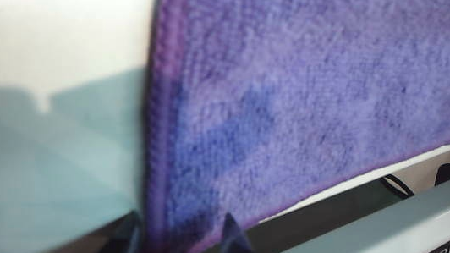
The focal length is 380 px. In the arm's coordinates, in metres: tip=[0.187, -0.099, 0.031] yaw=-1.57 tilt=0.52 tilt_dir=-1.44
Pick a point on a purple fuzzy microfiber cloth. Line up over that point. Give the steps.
Purple fuzzy microfiber cloth: pixel (316, 52)
Where the gripper would land: (164, 200)
Offset right in the image ≈ 0.046 m
Offset up in the image ≈ 0.035 m
Image right, in the arm's axes = (cos(yaw), sin(yaw)) = (cos(-1.57), sin(-1.57)) = (0.001, -1.000)
Image up, in the arm's axes = (-sin(yaw), cos(yaw)) = (1.000, 0.001)
Move = offset right × image right + offset up × image up = 0.046 × (0.001, -1.000) + 0.035 × (1.000, 0.001) = (0.035, -0.046) m
Goal = tip + move = (0.187, -0.099) + (0.035, -0.046) = (0.222, -0.145) m
Length of the move = √(0.035² + (-0.046)²) = 0.058 m
Lined up before the move (within 0.02 m)? 0.058 ≥ 0.02, so no
